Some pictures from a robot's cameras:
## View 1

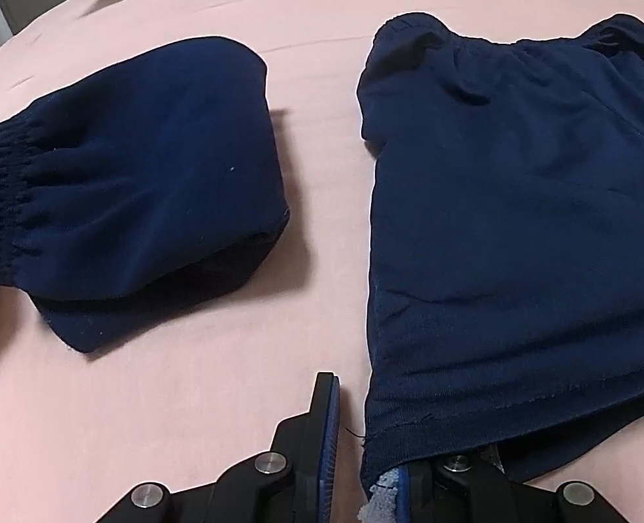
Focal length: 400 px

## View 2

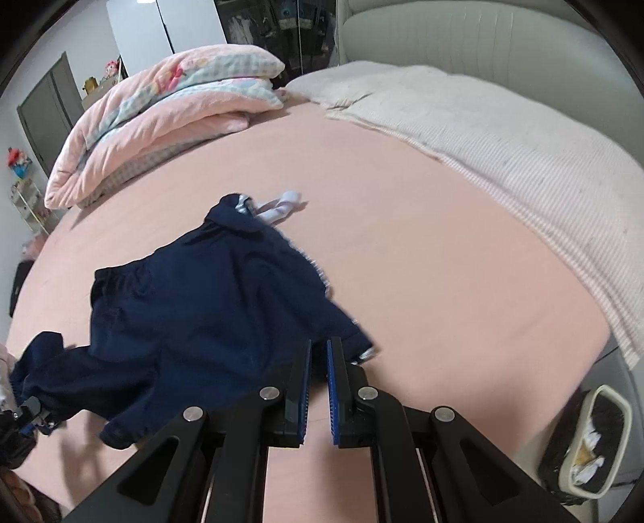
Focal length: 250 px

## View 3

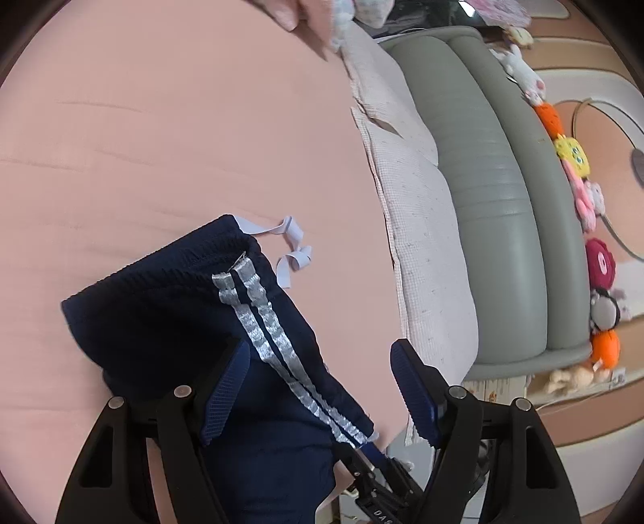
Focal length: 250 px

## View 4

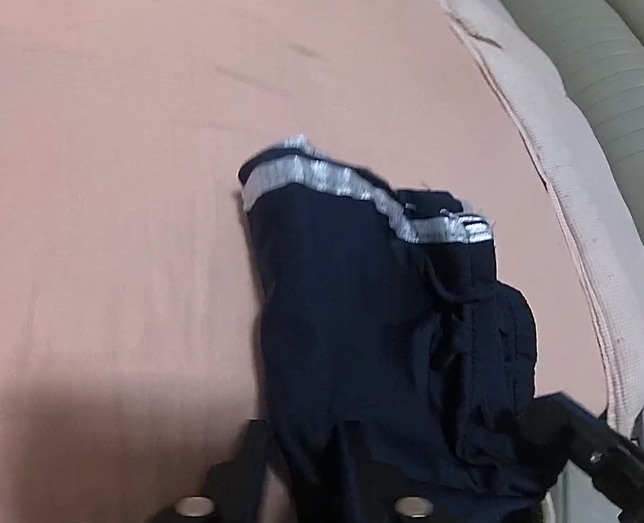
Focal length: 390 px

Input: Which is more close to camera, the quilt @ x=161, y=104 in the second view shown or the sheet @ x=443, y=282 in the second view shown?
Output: the sheet
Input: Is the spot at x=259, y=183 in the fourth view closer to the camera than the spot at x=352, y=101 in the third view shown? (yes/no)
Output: yes
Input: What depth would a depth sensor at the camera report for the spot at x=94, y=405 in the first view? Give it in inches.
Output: 6.3 inches
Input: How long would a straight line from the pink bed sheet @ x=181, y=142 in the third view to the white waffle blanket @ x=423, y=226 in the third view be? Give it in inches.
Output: 18.9 inches
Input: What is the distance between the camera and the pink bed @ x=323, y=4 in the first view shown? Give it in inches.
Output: 15.8 inches
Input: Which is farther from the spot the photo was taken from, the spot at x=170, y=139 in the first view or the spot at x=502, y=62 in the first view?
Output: the spot at x=502, y=62 in the first view
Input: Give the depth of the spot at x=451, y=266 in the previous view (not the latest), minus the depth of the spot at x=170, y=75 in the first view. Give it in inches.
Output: 16.5 inches
